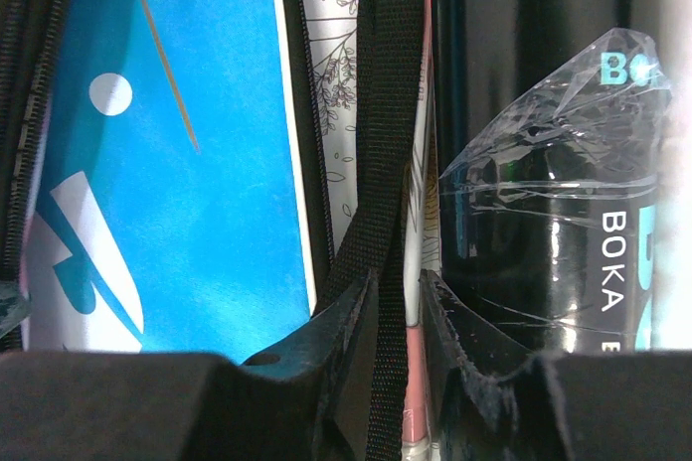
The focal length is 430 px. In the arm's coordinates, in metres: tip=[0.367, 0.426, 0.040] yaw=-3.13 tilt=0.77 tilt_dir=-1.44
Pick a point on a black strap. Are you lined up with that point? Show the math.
Black strap: at (389, 24)
Where the gripper would land if lowered vertically: (398, 280)
Error right in the picture ≈ -0.002 m
Error up in the picture ≈ 0.085 m
Picture right, in the arm's axes = (cos(yaw), sin(yaw)) = (cos(-3.13), sin(-3.13)) = (-1.000, -0.012)
Picture up, in the arm's axes = (-sin(yaw), cos(yaw)) = (0.012, -1.000)
Move = error right × picture right + error up × picture up = -0.002 × (-1.000, -0.012) + 0.085 × (0.012, -1.000) = (0.003, -0.085) m
Target = tip + move = (0.367, 0.426) + (0.003, -0.085) = (0.370, 0.341) m
Length of the move = √(0.003² + (-0.085)²) = 0.085 m
Lined up (within 0.02 m)? 0.085 ≥ 0.02, so no
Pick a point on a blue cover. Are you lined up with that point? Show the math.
Blue cover: at (166, 252)
Where the gripper would land if lowered vertically: (398, 280)
Error right in the picture ≈ -0.091 m
Error up in the picture ≈ 0.008 m
Picture right, in the arm's axes = (cos(yaw), sin(yaw)) = (cos(-3.13), sin(-3.13)) = (-1.000, -0.012)
Picture up, in the arm's axes = (-sin(yaw), cos(yaw)) = (0.012, -1.000)
Move = error right × picture right + error up × picture up = -0.091 × (-1.000, -0.012) + 0.008 × (0.012, -1.000) = (0.091, -0.007) m
Target = tip + move = (0.367, 0.426) + (0.091, -0.007) = (0.458, 0.419) m
Length of the move = √(0.091² + (-0.007)²) = 0.091 m
Lined up (within 0.02 m)? 0.091 ≥ 0.02, so no
